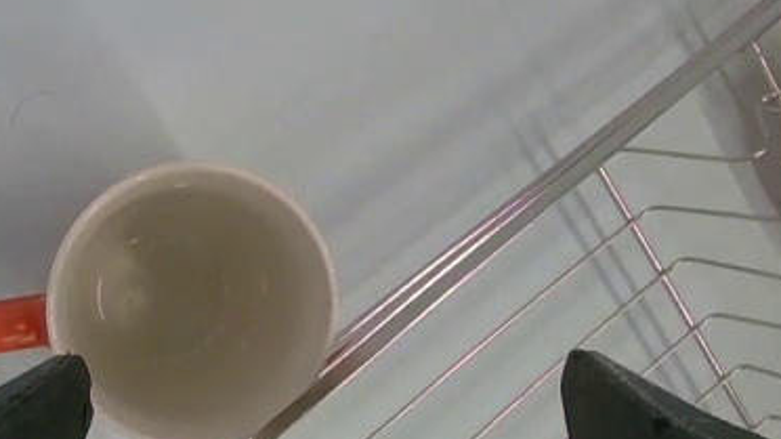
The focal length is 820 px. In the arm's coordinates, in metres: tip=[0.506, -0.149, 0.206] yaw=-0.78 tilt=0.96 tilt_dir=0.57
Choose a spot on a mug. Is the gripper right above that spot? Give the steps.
Mug: at (194, 303)
Where the gripper would land: (195, 340)
Offset right in the image ≈ 0.000 m
Offset up in the image ≈ 0.014 m
Image right, in the arm's axes = (cos(yaw), sin(yaw)) = (cos(-0.78), sin(-0.78)) = (0.711, -0.703)
Image up, in the arm's axes = (-sin(yaw), cos(yaw)) = (0.703, 0.711)
Move = offset right × image right + offset up × image up = 0.000 × (0.711, -0.703) + 0.014 × (0.703, 0.711) = (0.010, 0.010) m
Target = tip + move = (0.506, -0.149) + (0.010, 0.010) = (0.516, -0.139) m
Distance to move = √(0.010² + 0.010²) = 0.014 m
Lined up (within 0.02 m)? 0.014 < 0.02, so yes
